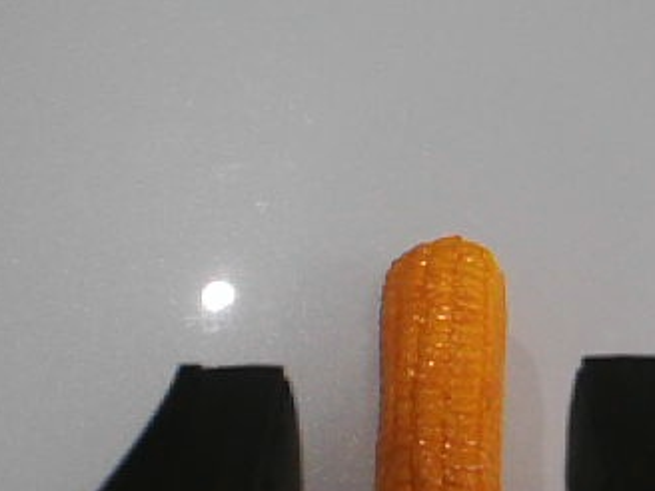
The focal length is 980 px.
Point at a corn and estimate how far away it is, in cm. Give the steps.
Pixel: (444, 314)
Edge pixels: (377, 451), (499, 454)
Size in the image = sqrt((499 - 377)**2 + (454 - 451)**2) = 122 px
Actual size ~ 3.8 cm
Depth = focal length * actual size / size in the image = 980 * 3.8 / 122 = 30.5 cm
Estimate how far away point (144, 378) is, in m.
0.361
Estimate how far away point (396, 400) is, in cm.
31.1
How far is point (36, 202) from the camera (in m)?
0.412
